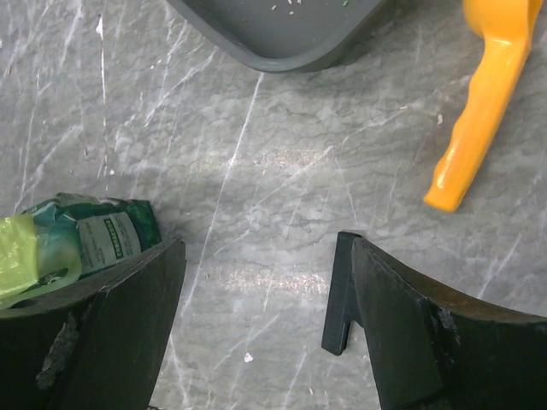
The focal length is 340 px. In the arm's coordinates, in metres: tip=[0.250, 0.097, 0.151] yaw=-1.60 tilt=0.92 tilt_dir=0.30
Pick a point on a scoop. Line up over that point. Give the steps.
Scoop: at (504, 21)
Where the gripper would land: (341, 222)
Gap right in the image ≈ 0.106 m
Gap up in the image ≈ 0.125 m
Image right, in the arm's axes = (cos(yaw), sin(yaw)) = (cos(-1.60), sin(-1.60)) = (-0.029, -1.000)
Image up, in the arm's axes = (-sin(yaw), cos(yaw)) = (1.000, -0.029)
Move = gap right * image right + gap up * image up = 0.106 * (-0.029, -1.000) + 0.125 * (1.000, -0.029) = (0.122, -0.110) m
New position = tip + move = (0.250, 0.097) + (0.122, -0.110) = (0.372, -0.013) m
Distance to move = sqrt(0.122^2 + (-0.110)^2) = 0.164 m
Already lined up (within 0.02 m)? 0.164 >= 0.02, so no
